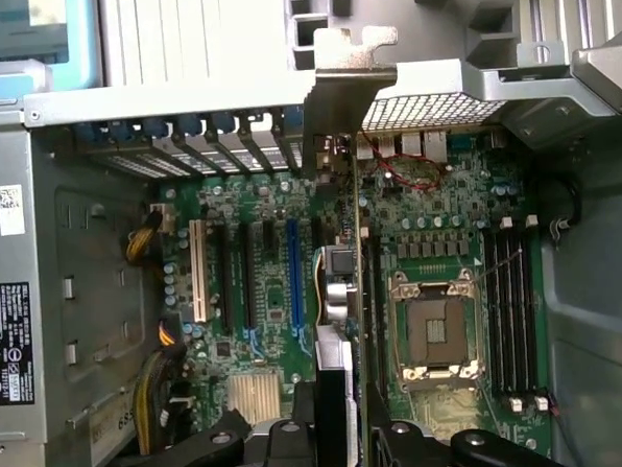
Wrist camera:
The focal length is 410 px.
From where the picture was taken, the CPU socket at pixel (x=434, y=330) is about 13.6 in away.
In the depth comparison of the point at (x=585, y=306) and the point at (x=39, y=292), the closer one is the point at (x=39, y=292).
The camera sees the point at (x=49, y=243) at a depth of 8.7 in.
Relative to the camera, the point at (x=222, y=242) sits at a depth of 13.9 in.
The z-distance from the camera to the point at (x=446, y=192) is 13.8 in.
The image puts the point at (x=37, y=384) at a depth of 8.2 in.
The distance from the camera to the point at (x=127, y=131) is 9.4 in.
